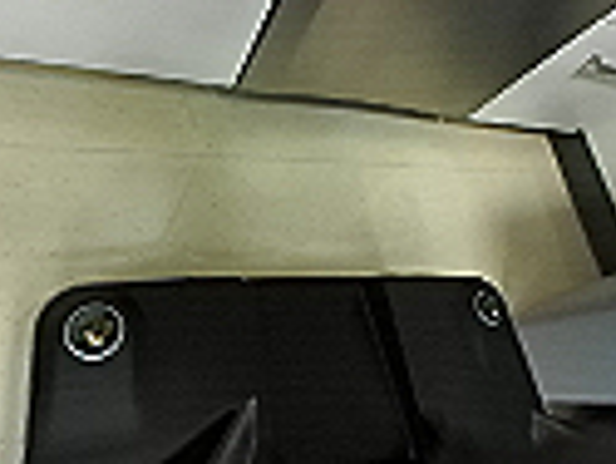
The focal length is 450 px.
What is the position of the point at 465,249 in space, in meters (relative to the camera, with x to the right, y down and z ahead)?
(0.404, 0.044, 1.129)

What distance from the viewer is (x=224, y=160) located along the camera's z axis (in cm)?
91.4

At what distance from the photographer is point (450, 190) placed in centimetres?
119.1

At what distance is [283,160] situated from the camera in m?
0.979

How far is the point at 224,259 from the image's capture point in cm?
84.1

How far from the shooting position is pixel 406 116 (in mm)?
1221

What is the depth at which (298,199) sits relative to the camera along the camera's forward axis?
0.959 metres

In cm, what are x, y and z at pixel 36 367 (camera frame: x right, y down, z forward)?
(-25.2, 12.7, 42.2)

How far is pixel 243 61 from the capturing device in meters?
0.808

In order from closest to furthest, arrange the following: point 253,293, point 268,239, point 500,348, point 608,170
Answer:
point 253,293
point 500,348
point 268,239
point 608,170

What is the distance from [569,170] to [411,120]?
0.657 meters

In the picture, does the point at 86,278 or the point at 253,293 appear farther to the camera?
the point at 86,278

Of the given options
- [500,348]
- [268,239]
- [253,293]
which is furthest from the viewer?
[268,239]

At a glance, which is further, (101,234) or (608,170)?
(608,170)

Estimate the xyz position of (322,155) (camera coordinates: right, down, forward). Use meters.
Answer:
(0.035, -0.178, 1.034)

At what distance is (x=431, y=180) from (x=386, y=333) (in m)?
0.665

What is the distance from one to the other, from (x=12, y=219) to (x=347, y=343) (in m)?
0.560

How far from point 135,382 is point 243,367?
0.365 ft

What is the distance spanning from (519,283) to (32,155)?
1.136 m

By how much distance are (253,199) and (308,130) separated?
24.2 centimetres

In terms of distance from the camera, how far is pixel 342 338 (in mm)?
604

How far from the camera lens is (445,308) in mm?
648

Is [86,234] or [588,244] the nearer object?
[86,234]
